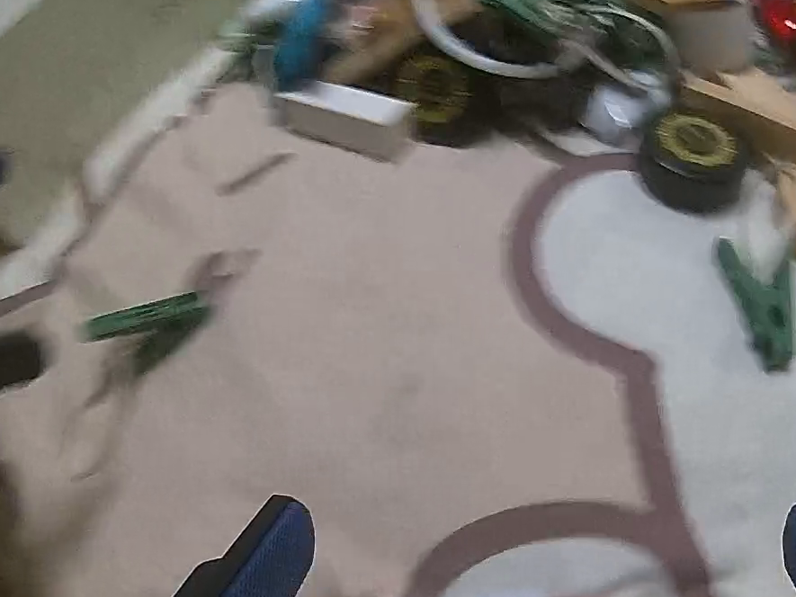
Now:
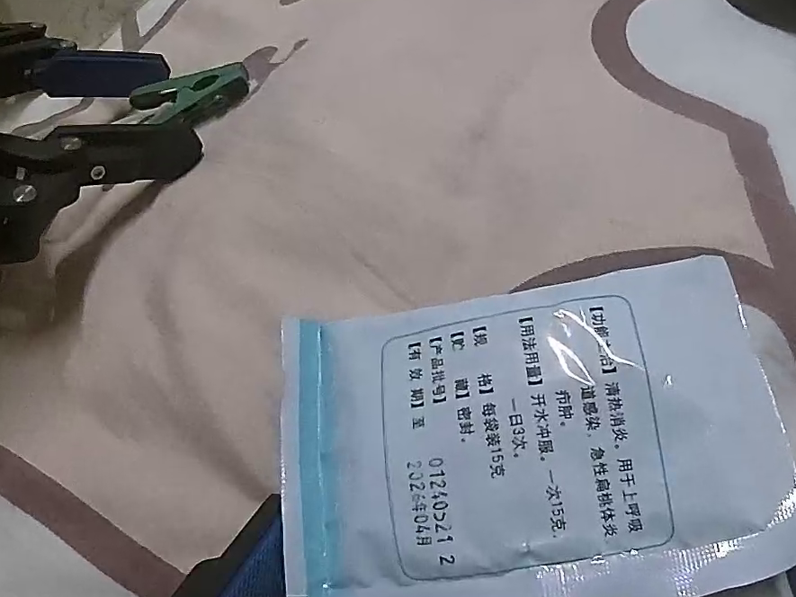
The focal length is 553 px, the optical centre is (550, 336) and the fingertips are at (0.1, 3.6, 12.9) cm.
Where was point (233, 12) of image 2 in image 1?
[178, 198]
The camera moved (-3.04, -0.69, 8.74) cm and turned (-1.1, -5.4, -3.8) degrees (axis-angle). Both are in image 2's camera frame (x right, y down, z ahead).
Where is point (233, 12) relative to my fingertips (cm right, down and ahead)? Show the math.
Match in image 1: (178, 198)
Lens distortion: too large to triangulate
Depth ≈ 18.6 cm
Right of the camera ≈ -14.3 cm
Down from the camera ≈ -14.6 cm
Offset = (right, down, depth) − fingertips = (-14.3, -14.6, 18.6) − (0.1, 3.6, 12.9) = (-14.4, -18.2, 5.7) cm
Would closing now pinch that exact spot? no
